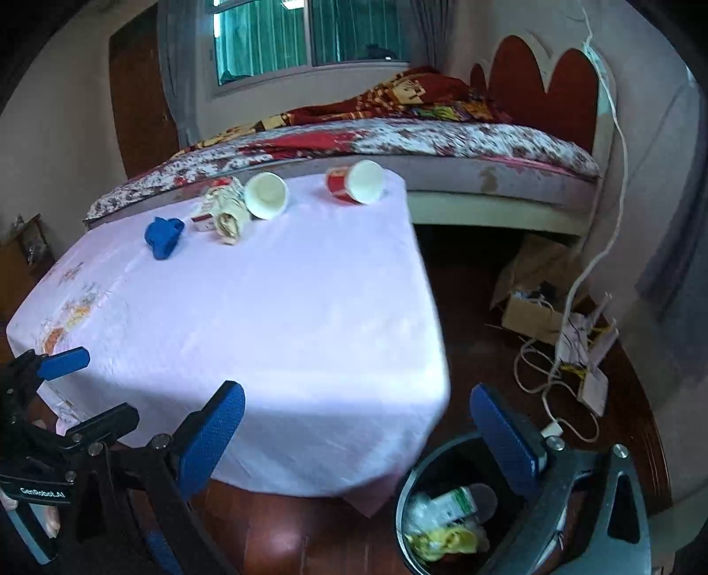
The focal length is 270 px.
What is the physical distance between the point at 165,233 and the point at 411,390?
41.7 cm

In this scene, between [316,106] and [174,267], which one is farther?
[316,106]

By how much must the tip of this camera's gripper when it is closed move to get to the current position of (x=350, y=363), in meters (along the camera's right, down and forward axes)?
(-0.005, 0.004, 0.059)

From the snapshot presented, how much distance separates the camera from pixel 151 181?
0.631 meters

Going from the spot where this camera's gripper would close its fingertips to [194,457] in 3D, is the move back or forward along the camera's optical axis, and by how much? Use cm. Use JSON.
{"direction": "back", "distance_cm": 6.6}

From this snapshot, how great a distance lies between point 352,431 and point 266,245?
0.830ft

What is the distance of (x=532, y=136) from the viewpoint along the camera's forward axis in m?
0.554

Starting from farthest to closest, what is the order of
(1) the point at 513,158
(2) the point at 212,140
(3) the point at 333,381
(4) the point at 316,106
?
(4) the point at 316,106 → (2) the point at 212,140 → (1) the point at 513,158 → (3) the point at 333,381

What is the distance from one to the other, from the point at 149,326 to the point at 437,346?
11.55 inches

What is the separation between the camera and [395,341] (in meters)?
0.198

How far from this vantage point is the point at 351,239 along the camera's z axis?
320 millimetres

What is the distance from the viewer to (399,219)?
35.2 centimetres

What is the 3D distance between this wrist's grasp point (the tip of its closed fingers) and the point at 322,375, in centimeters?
6.0

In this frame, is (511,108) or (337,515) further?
(511,108)

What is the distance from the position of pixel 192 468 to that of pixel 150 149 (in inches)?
112.54

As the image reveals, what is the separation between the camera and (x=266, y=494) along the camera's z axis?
0.463m

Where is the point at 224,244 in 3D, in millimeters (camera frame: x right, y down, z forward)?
(-192, -89, 356)

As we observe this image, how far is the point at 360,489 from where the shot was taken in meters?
0.366

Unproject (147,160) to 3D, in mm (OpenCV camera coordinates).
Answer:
(-1973, -1371, 1714)

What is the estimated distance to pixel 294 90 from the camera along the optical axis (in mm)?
1543

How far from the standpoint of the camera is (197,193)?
652 mm

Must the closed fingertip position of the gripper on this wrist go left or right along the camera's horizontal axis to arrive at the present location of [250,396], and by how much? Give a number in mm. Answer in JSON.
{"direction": "left", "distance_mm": 79}

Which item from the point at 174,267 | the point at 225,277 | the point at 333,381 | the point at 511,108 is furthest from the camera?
the point at 511,108

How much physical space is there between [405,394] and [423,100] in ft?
4.740

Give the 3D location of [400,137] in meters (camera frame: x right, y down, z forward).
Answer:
(0.110, -0.423, 0.584)

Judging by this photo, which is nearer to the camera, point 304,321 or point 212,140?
point 304,321

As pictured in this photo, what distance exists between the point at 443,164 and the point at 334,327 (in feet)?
1.915
